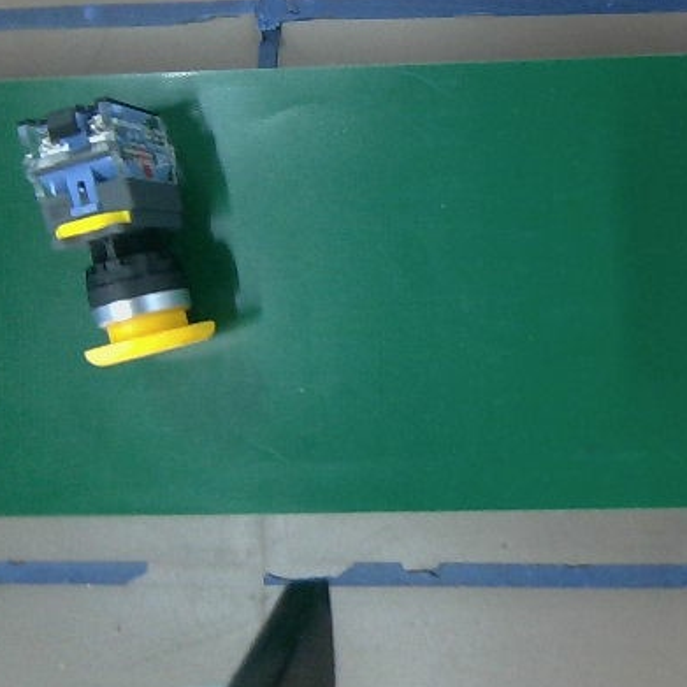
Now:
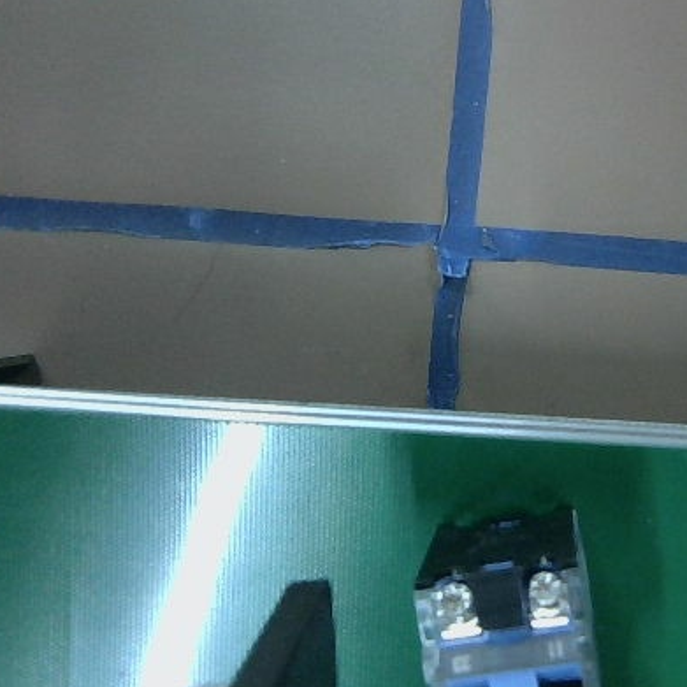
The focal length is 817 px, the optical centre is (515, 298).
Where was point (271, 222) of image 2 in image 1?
[141, 9]
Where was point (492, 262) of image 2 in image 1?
[296, 22]
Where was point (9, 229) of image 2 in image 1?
out of view
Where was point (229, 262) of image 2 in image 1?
[114, 40]
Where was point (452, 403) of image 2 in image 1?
hidden
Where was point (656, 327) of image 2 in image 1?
[414, 57]
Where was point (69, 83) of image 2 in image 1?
out of view
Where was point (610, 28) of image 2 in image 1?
out of view
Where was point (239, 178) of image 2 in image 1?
out of view
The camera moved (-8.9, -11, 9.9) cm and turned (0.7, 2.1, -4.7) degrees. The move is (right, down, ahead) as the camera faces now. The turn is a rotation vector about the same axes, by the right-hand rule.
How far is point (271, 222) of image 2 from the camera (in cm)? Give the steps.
Match in image 1: (141, 9)
Lens distortion: small
Corrected for the turn = (141, 9) rotated by (-0.7, -2.1, 4.7) degrees = (131, -16)
Parallax in y = -16 - 222 = -238 px
Pixels from centre = -16 - 298 = -314 px
Depth = (focal length · move down - pixels from centre · move ahead) / parallax = (817 · (-11) - (-314) · 9.9) / (-238) = (-8987 - (-3108.6)) / (-238) = -5878.4 / (-238) = 24.7 cm
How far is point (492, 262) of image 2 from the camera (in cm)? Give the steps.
Match in image 1: (296, 22)
Lens distortion: small
Corrected for the turn = (296, 22) rotated by (-0.7, -2.1, 4.7) degrees = (288, 12)
Parallax in y = 12 - 262 = -250 px
Pixels from centre = 12 - 298 = -286 px
Depth = (focal length · move down - pixels from centre · move ahead) / parallax = (817 · (-11) - (-286) · 9.9) / (-250) = (-8987 - (-2831.4)) / (-250) = -6155.6 / (-250) = 24.6 cm
